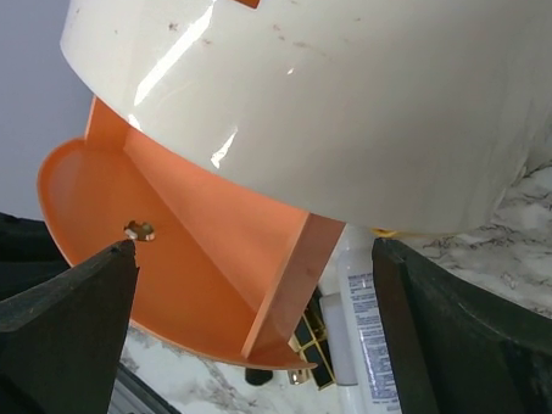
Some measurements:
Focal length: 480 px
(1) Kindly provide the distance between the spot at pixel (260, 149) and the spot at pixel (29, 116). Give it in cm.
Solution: 68 centimeters.
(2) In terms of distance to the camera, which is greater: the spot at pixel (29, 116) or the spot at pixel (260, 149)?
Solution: The spot at pixel (29, 116).
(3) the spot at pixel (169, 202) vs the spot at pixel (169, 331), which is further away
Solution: The spot at pixel (169, 202).
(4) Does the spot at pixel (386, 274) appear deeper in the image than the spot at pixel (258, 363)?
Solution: No.
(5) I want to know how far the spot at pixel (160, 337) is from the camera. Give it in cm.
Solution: 19 centimeters.
